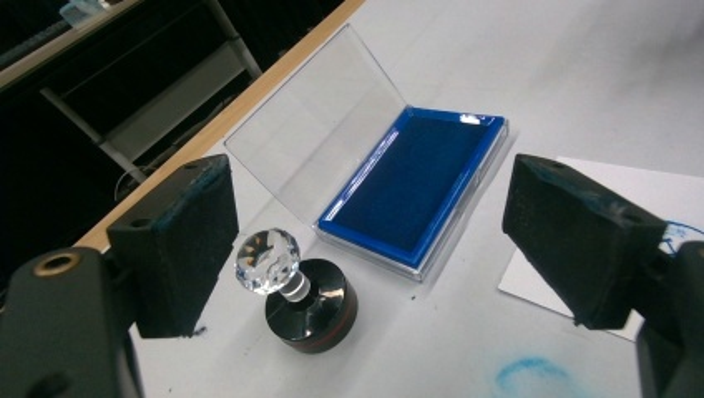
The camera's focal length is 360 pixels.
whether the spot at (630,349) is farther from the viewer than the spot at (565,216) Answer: yes
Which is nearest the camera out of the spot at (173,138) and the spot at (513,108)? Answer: the spot at (513,108)
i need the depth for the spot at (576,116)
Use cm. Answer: 25.5 cm
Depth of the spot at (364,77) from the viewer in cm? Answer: 28.7 cm
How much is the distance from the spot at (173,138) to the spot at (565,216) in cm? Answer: 191.1 cm
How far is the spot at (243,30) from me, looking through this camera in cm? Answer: 183.6 cm
